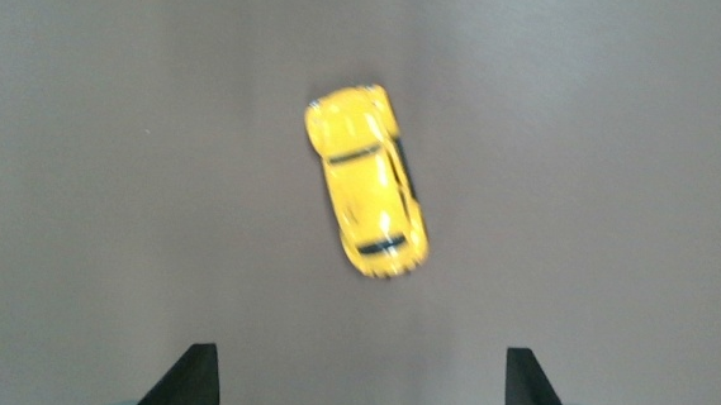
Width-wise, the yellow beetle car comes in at 42 mm.
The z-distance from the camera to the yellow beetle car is 250 mm.
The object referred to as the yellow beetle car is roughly 102 mm long.
